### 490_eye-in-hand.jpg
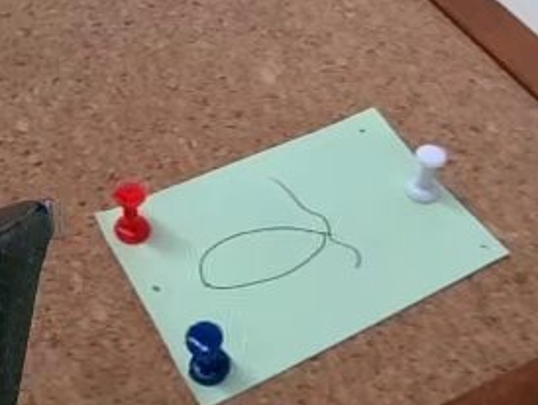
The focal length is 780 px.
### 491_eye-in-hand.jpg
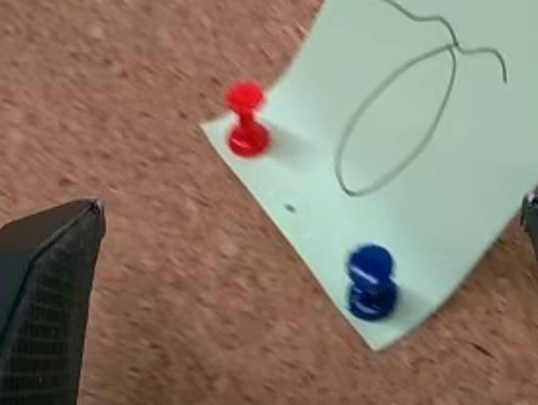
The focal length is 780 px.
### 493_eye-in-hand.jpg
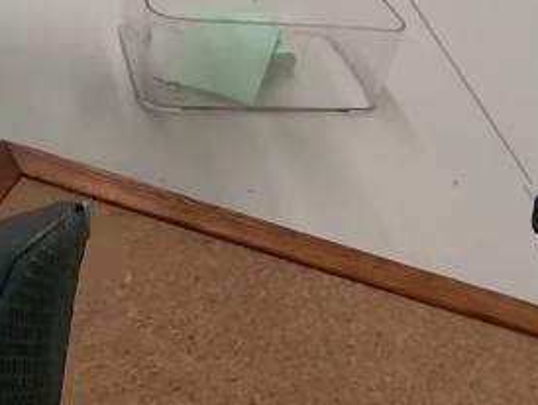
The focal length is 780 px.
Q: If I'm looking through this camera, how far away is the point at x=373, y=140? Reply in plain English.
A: The estimated depth of the point at x=373, y=140 from the camera is 43.0 centimetres.
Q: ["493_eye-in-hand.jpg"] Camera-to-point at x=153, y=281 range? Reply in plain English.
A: The range from the camera to the point at x=153, y=281 is 29.7 centimetres.
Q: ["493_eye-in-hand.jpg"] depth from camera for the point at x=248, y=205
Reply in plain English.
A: The camera sees the point at x=248, y=205 at a depth of 35.9 centimetres.
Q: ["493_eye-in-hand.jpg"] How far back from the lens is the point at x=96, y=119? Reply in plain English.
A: Measured from the camera, the point at x=96, y=119 is 38.7 centimetres away.
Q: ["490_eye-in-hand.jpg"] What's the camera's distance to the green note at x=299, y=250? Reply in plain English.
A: The z-distance from the camera to the green note at x=299, y=250 is 16.7 centimetres.
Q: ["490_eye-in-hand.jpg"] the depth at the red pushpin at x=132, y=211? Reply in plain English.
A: Looking through the camera, the red pushpin at x=132, y=211 is about 15.9 centimetres away.
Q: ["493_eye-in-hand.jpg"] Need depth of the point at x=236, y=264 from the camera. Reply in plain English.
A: In camera coordinates, the point at x=236, y=264 has a depth of 31.4 centimetres.
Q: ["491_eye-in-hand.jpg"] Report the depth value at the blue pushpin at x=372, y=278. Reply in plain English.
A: The camera is separated from the blue pushpin at x=372, y=278 by 11.1 centimetres.
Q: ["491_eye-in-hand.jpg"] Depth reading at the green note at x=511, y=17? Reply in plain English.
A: In camera coordinates, the green note at x=511, y=17 has a depth of 11.8 centimetres.
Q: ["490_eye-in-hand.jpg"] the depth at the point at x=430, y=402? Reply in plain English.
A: Along the camera's viewing axis, the point at x=430, y=402 is 14.8 centimetres out.
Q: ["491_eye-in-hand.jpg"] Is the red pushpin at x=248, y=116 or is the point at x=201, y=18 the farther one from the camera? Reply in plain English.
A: Between the red pushpin at x=248, y=116 and the point at x=201, y=18, the greater distance from the camera belongs to the point at x=201, y=18.
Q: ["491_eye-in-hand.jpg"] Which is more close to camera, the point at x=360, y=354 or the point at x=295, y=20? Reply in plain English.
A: For the point at x=360, y=354 versus the point at x=295, y=20, closer to the camera is the point at x=360, y=354.
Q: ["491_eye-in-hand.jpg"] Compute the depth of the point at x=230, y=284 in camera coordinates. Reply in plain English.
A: The point at x=230, y=284 sits 12.2 centimetres from the camera.
